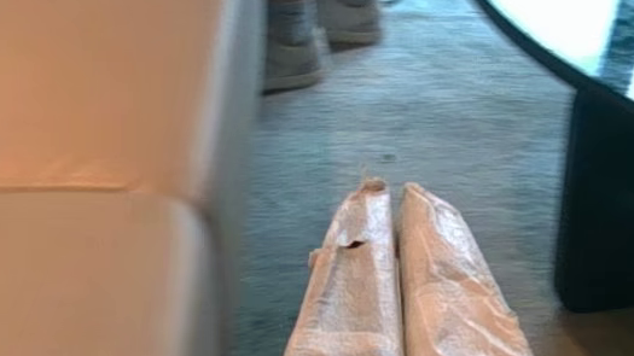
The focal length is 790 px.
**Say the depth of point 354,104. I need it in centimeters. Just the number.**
143.4

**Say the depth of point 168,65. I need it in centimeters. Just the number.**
65.4

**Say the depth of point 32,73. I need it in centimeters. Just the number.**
63.6

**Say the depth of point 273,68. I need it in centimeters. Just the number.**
146.4

